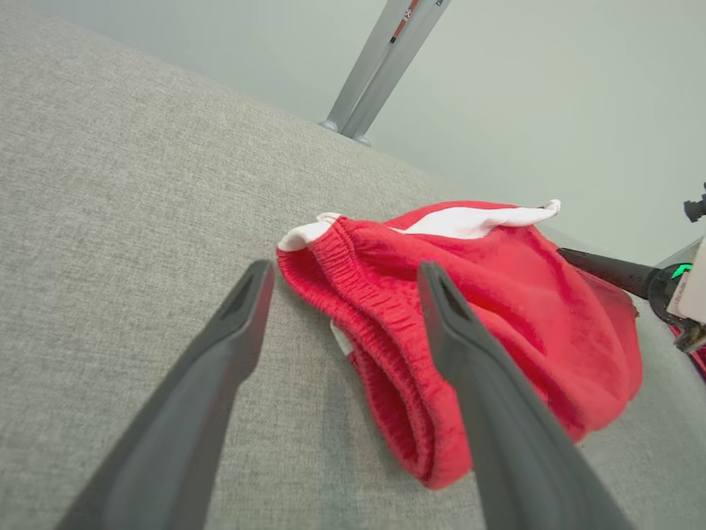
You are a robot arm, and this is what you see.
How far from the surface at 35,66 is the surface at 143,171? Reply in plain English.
distance from the surface at 143,171 to the surface at 35,66 is roughly 0.094 meters

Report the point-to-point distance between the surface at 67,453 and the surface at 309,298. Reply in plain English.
As the crow flies, the surface at 67,453 to the surface at 309,298 is 0.094 meters.

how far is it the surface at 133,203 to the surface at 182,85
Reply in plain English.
A string stretched from the surface at 133,203 to the surface at 182,85 would measure 0.125 meters.

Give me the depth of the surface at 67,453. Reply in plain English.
By my estimate, the surface at 67,453 is 0.097 meters from the camera.

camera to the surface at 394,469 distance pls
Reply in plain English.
The picture puts the surface at 394,469 at a depth of 0.144 meters.

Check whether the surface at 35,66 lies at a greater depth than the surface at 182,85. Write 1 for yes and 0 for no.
0

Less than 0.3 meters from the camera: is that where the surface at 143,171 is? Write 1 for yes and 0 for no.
1

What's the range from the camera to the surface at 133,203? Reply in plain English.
The surface at 133,203 is at a depth of 0.154 meters.

